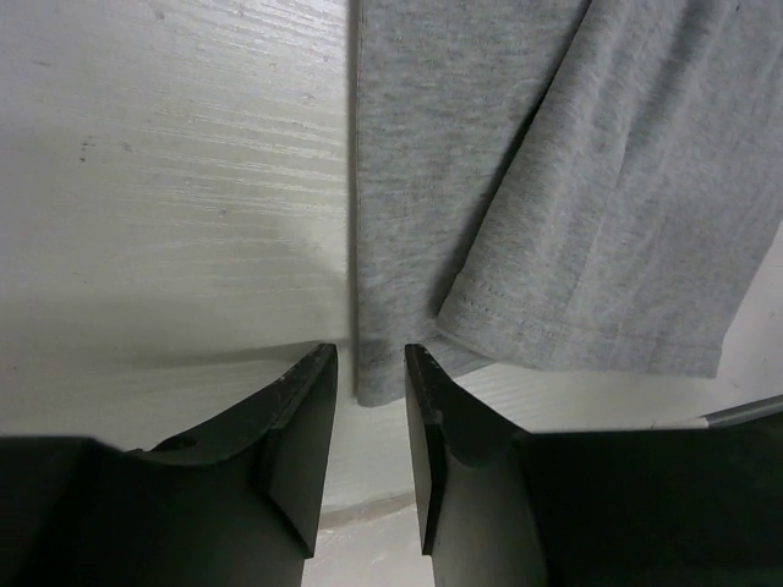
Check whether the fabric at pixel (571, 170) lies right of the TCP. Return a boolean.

true

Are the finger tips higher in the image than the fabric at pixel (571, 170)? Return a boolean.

false

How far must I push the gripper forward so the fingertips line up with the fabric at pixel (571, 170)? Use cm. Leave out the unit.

5.8

